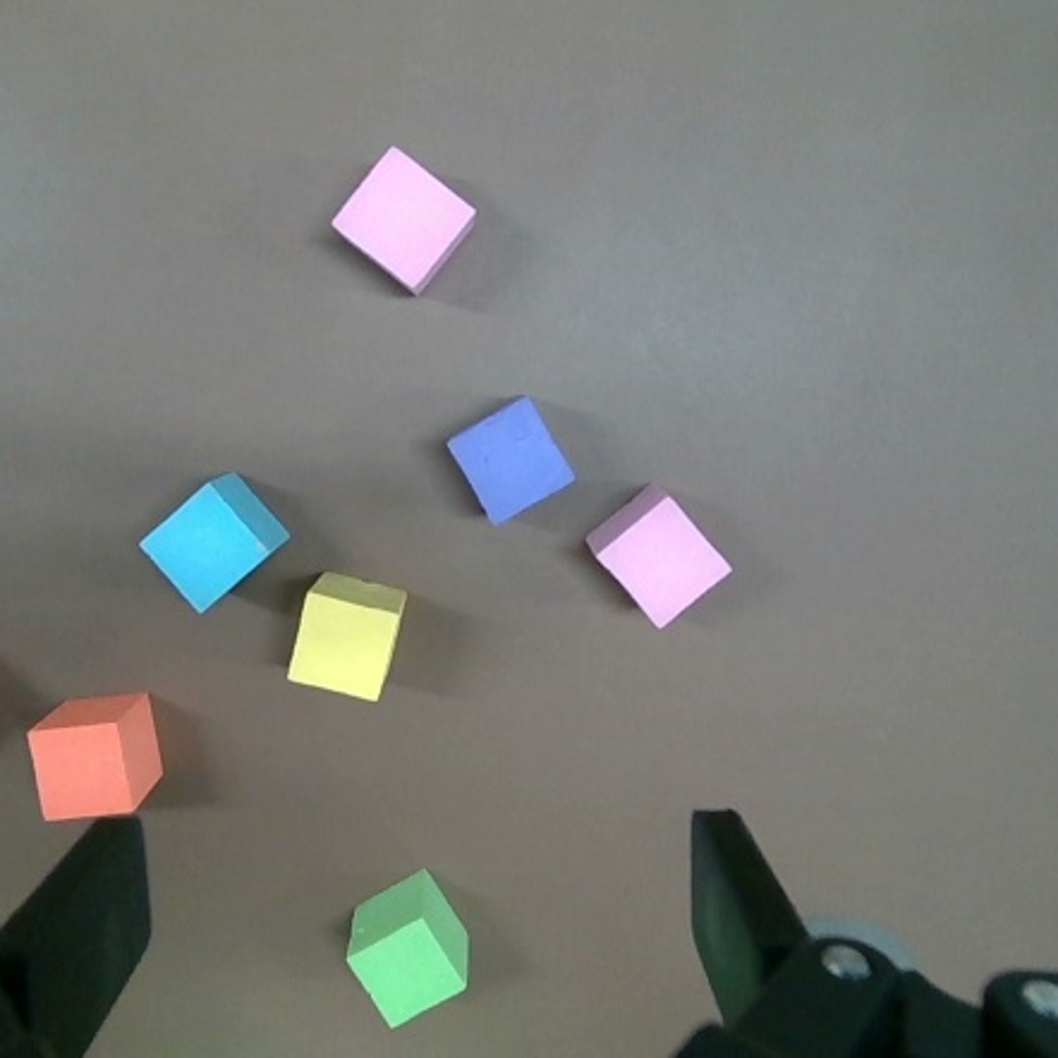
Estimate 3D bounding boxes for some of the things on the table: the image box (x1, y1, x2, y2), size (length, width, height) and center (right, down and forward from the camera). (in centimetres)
yellow cube: [287, 572, 407, 701]; [6.8, 6.1, 6.2]; [-11.5, 6.4, 60.8] cm
green cube: [347, 869, 469, 1029]; [7.1, 7.0, 5.5]; [-8.1, 28.4, 65.1] cm

